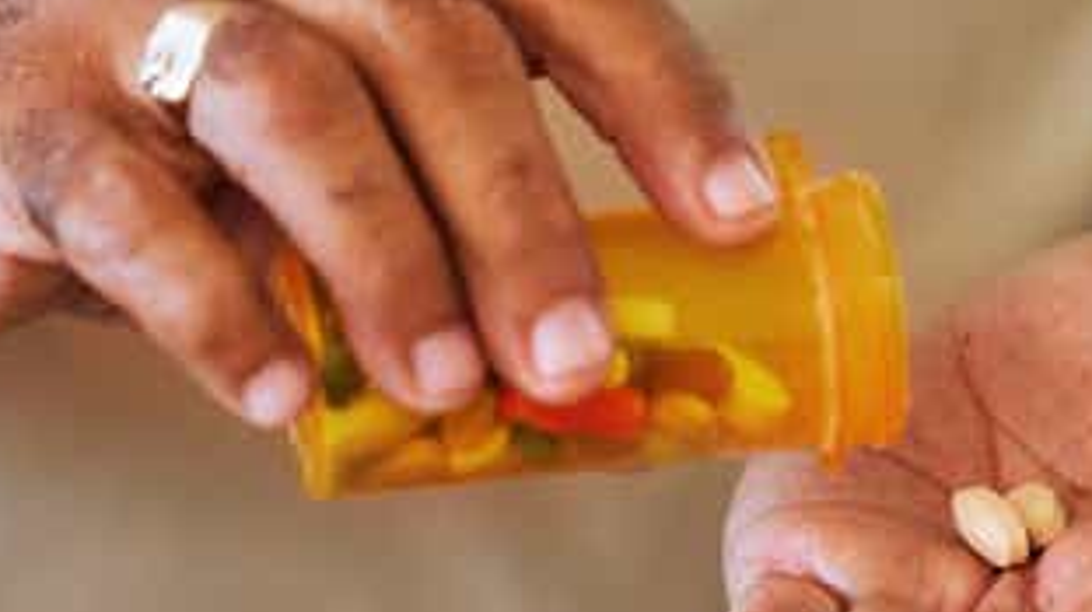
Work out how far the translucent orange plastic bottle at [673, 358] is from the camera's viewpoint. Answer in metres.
0.545
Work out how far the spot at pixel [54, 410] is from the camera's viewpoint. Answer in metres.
0.726
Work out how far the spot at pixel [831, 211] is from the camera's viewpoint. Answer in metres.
0.552
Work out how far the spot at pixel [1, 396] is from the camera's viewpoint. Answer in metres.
0.726
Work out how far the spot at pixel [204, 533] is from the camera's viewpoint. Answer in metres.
0.728
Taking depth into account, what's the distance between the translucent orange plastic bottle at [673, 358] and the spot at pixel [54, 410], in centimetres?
21.0
